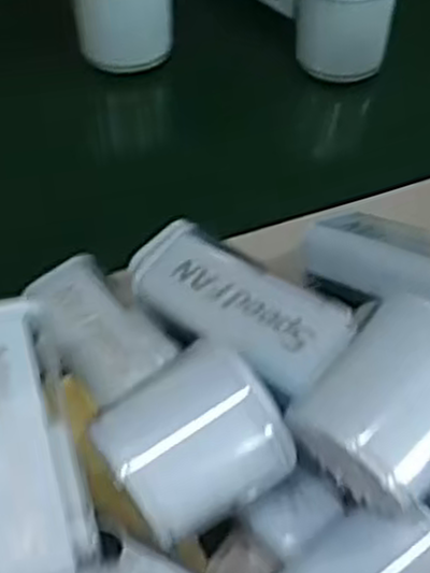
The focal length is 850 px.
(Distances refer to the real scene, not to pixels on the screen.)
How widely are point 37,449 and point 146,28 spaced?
0.976 feet

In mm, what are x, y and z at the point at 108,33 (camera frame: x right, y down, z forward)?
(-58, -136, 499)

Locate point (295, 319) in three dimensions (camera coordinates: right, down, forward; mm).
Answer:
(29, 13, 315)

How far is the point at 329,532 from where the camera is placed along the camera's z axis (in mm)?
315

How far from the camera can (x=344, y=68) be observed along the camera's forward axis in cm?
51.6

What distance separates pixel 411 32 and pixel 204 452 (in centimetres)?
77.0

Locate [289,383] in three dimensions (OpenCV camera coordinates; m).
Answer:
(0.026, 0.034, 0.296)

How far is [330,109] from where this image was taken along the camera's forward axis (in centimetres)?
54.7

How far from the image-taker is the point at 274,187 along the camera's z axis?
73.0 centimetres

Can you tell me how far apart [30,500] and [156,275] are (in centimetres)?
11.7

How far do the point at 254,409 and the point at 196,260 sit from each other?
8.5 cm

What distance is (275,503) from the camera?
32.2cm

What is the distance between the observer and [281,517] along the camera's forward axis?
32.0 cm

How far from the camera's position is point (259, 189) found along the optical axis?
0.737 meters

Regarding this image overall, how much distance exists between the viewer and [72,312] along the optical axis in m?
0.367

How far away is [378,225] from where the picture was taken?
15.53 inches

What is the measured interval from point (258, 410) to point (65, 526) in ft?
0.244
